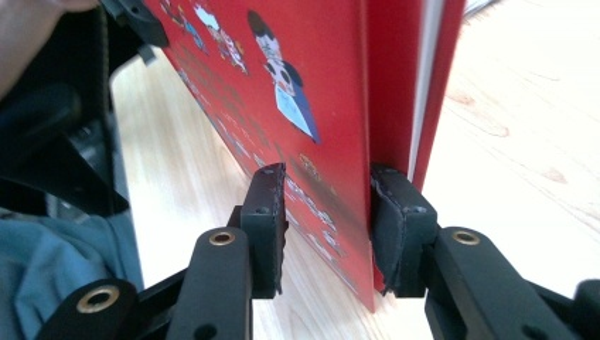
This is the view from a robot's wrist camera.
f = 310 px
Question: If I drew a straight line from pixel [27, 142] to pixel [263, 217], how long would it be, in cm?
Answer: About 46.7 cm apart.

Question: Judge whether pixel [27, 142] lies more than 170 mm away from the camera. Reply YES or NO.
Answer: YES.

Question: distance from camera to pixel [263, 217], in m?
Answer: Estimated at 0.070 m.

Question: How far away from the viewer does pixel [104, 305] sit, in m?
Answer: The depth is 0.053 m.

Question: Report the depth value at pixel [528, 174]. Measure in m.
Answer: Roughly 0.231 m.

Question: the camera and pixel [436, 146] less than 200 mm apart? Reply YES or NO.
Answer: NO.

